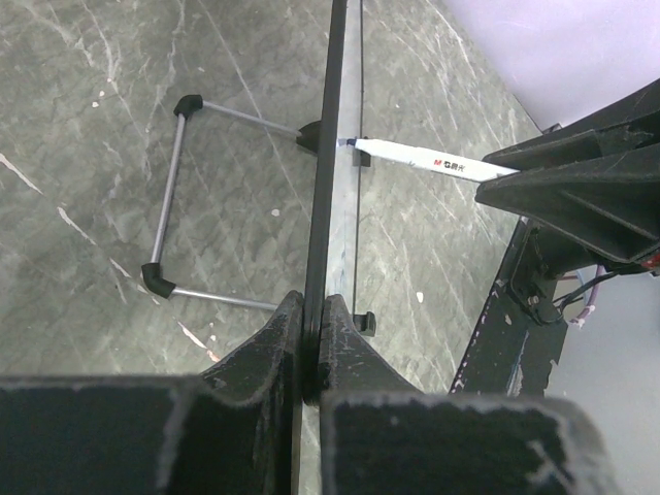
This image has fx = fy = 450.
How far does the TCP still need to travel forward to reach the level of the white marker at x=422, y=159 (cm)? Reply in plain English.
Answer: The approach-axis offset between the TCP and the white marker at x=422, y=159 is 8.4 cm.
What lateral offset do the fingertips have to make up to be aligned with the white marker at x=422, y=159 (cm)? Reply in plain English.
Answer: Measured sideways from the fingers, the position of the white marker at x=422, y=159 is 4.6 cm to the right.
